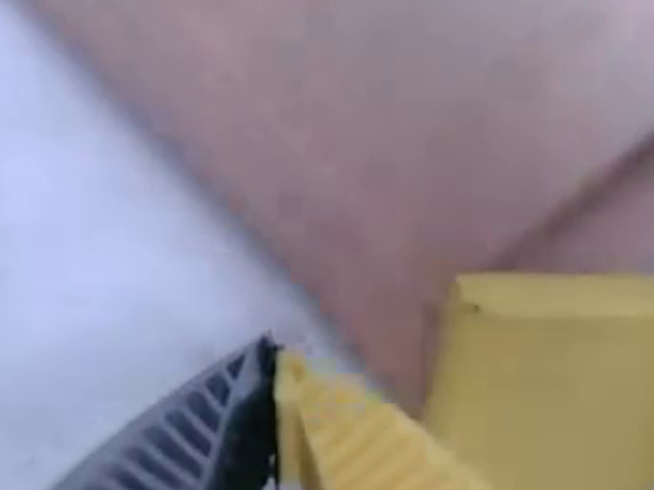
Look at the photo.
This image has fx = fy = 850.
If I'm looking through this camera, how far away is the spot at pixel (498, 308)?
Answer: 11.2 cm
Compute the depth of the spot at pixel (494, 34) in camera coordinates.
Answer: 11.2 cm
How far into the scene is the spot at pixel (16, 81), counting from the camera?
Answer: 11.7 cm
What is the depth value of the spot at pixel (185, 155)?
Answer: 11.7 cm
How far does the spot at pixel (185, 155) sit from the spot at pixel (236, 55)?
Answer: 1.5 cm
What is the depth value of the spot at pixel (556, 40)?
Answer: 11.2 cm
How far off is the spot at pixel (236, 55) from whoever took this picture?
Answer: 11.4 cm
What's the distance to the spot at pixel (257, 383) from the camera position?
Answer: 11.5 cm
